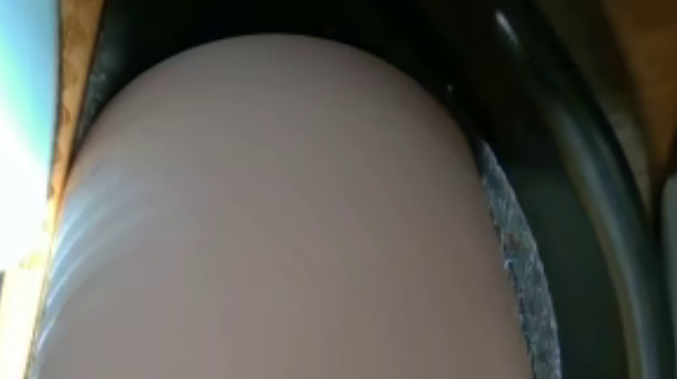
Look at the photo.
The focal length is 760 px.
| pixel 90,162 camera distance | 4 in |
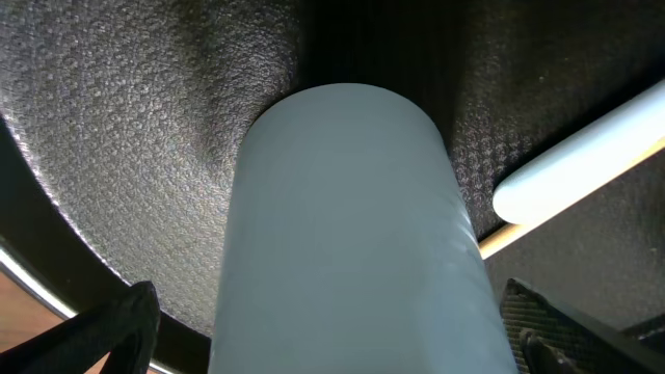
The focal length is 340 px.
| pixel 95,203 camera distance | 5 in |
